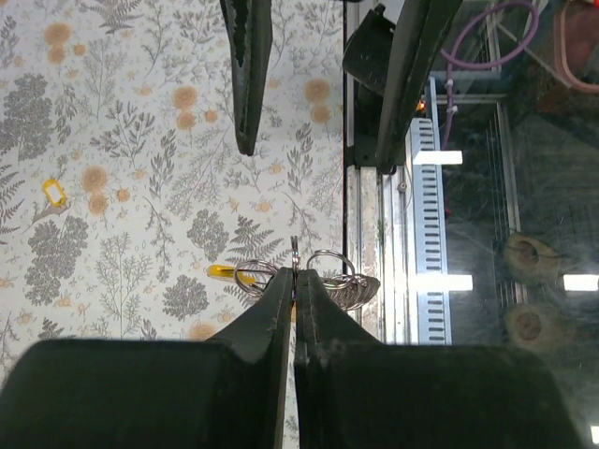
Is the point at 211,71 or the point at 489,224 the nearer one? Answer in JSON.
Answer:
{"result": "point at 489,224"}
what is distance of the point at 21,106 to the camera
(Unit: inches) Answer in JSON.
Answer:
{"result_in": 22.6}
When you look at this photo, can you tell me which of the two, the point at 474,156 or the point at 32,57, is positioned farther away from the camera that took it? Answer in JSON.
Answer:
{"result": "point at 32,57"}
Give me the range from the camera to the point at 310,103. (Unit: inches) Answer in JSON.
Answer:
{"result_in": 21.2}
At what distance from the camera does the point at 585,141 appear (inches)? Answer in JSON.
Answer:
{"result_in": 19.6}
